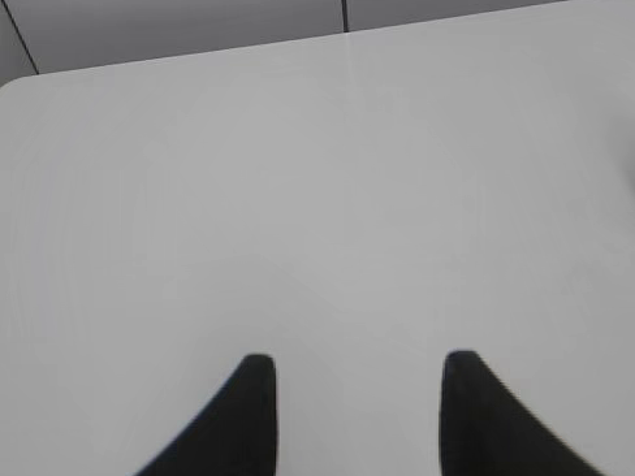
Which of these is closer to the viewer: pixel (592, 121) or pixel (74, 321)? pixel (74, 321)
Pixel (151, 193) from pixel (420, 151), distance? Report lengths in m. approx. 0.238 m
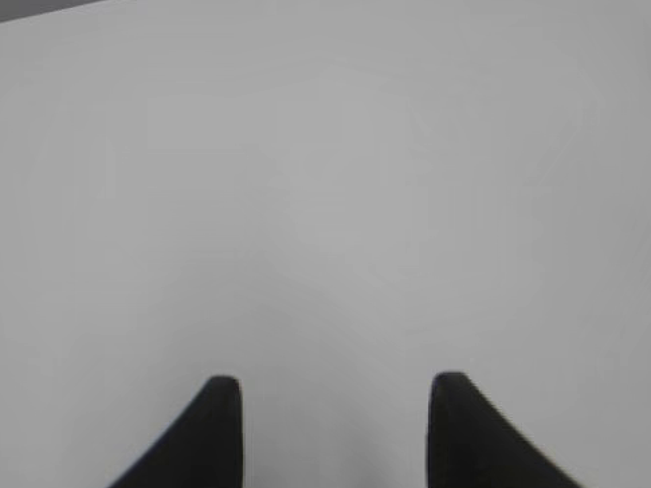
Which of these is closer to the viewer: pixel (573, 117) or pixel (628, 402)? pixel (628, 402)
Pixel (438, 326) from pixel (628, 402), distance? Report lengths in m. approx. 0.080 m
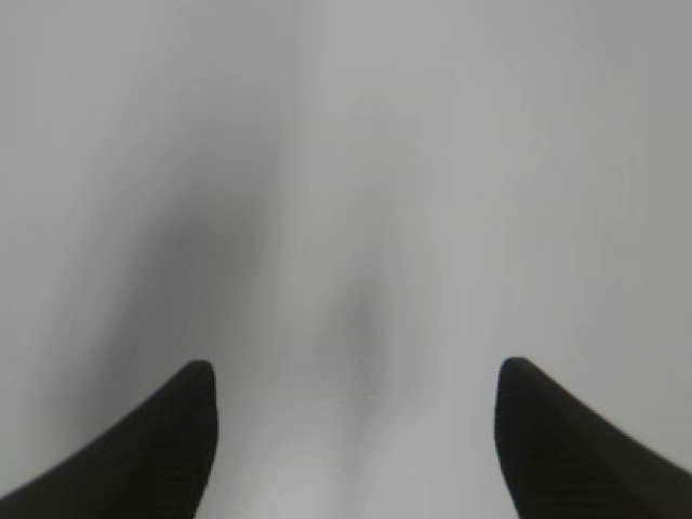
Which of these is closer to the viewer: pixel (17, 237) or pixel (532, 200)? pixel (17, 237)
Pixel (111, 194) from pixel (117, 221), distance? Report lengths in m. approx. 0.012 m
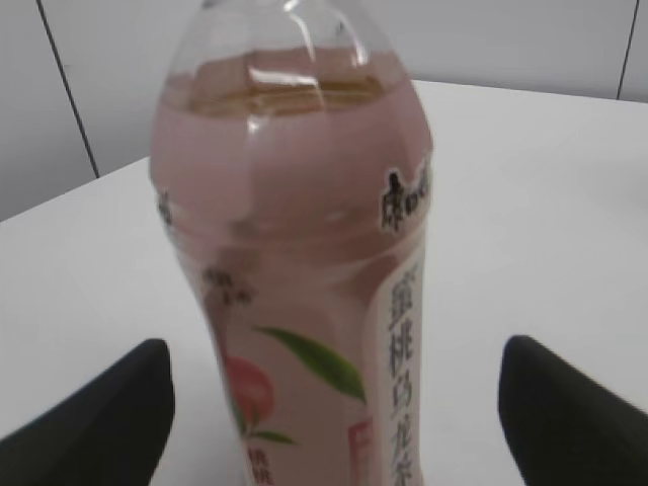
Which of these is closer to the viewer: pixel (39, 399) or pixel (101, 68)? pixel (39, 399)
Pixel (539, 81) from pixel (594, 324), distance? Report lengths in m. approx. 0.453 m
